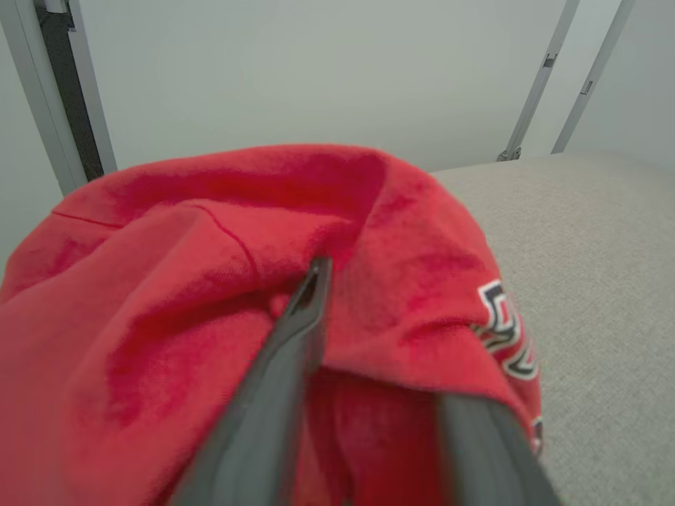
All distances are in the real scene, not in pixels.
Let me check the distance from the spot at pixel column 326, row 41 to the spot at pixel column 205, row 64. Answer: 200 mm
Let me check the distance from the spot at pixel column 637, row 20 to the spot at pixel column 619, row 191. Answer: 561 mm
Let me check the distance from the spot at pixel column 131, row 65 to the spot at pixel column 672, row 257. Answer: 693 mm
